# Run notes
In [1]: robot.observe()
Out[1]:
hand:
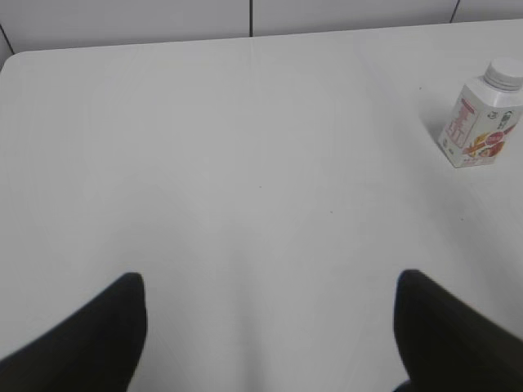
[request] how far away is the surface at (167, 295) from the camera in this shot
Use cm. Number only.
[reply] 30.7
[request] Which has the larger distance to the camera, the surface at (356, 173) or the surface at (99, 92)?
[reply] surface at (99, 92)
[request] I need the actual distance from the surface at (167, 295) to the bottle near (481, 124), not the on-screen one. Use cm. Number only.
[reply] 30.5
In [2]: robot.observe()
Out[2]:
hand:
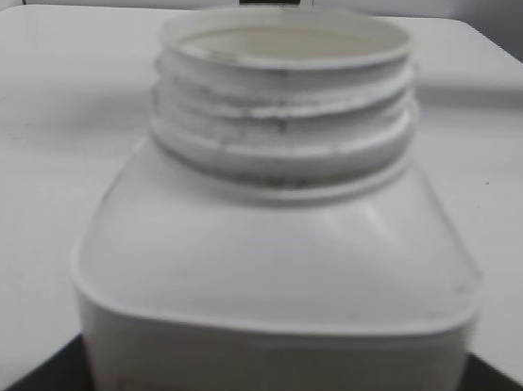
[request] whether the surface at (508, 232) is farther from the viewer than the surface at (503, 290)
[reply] yes
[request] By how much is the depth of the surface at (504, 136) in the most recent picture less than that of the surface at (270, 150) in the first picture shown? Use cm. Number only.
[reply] 9.2
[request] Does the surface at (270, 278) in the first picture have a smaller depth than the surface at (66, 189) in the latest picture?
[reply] no
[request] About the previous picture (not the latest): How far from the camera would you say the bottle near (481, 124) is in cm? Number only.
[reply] 36.1
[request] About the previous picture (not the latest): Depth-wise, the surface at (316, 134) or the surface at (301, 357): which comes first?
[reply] surface at (301, 357)
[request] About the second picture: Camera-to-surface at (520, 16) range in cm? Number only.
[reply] 56.6
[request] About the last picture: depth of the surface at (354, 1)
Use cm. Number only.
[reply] 57.1
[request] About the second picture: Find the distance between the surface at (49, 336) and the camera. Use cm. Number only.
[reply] 17.5
